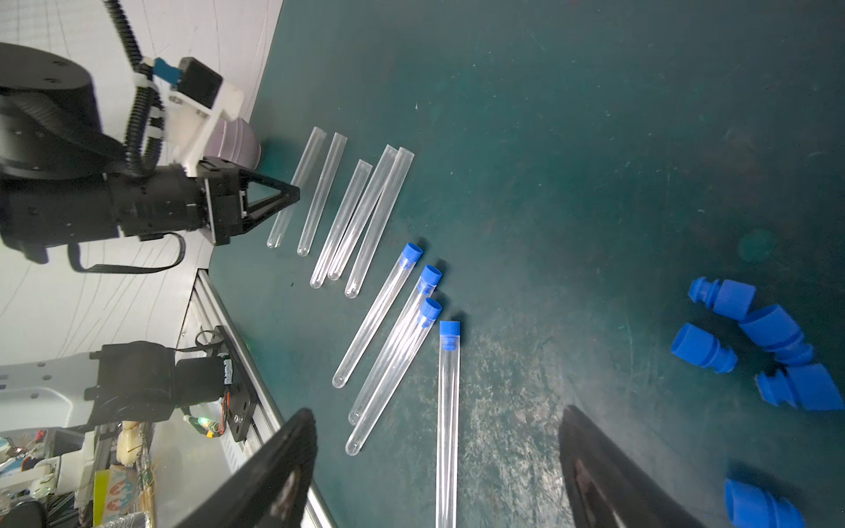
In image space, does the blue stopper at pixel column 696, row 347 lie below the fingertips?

No

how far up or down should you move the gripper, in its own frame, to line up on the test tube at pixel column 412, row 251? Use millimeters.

Down by 24 mm

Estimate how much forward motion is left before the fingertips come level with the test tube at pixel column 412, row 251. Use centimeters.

Approximately 17.1 cm

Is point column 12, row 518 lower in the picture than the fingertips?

Yes

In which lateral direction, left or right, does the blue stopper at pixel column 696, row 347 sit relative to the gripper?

Right

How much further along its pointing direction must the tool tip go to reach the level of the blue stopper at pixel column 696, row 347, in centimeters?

Approximately 4.3 cm

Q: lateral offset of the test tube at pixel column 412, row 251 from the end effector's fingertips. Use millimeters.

Left by 19 mm

